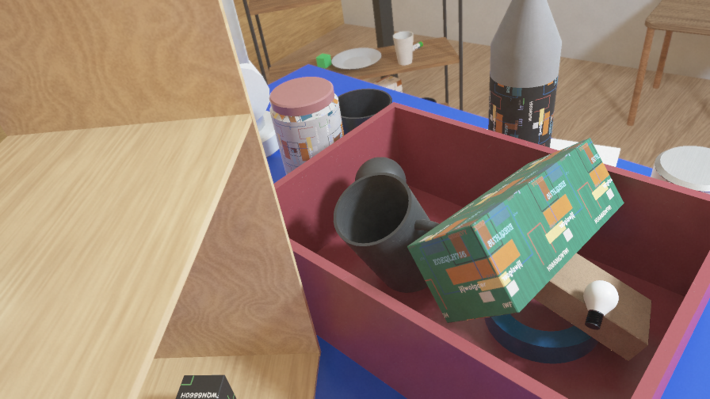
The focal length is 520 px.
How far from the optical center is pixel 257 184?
388 mm

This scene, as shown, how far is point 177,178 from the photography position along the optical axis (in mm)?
300

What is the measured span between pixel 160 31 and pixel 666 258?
485 millimetres

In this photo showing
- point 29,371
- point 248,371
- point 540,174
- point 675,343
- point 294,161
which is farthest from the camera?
point 294,161

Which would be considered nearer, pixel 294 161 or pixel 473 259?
pixel 473 259

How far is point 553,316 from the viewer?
1.691 ft

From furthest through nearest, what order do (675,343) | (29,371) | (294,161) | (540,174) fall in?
(294,161), (540,174), (675,343), (29,371)

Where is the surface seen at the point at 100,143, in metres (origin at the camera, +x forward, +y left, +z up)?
(0.346, 0.168, 0.037)

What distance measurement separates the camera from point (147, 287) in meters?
0.232

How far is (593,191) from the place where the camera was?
1.518 feet

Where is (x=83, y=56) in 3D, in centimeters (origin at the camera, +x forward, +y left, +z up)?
(33.2, 17.2, 9.1)

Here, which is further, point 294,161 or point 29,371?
point 294,161

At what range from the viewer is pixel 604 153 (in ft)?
2.343

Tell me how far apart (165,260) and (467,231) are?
0.206 meters

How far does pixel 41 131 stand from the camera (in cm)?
36.9

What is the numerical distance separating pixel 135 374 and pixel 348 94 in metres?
0.634

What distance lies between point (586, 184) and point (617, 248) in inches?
4.70

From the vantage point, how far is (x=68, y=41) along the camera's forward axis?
1.071 feet

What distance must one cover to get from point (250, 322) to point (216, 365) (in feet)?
0.226

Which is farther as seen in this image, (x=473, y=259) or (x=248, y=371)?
(x=248, y=371)

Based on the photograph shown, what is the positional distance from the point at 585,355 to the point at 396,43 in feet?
4.632

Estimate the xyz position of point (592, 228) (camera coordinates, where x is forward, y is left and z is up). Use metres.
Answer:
(0.445, -0.201, -0.025)

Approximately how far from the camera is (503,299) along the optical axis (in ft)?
1.197
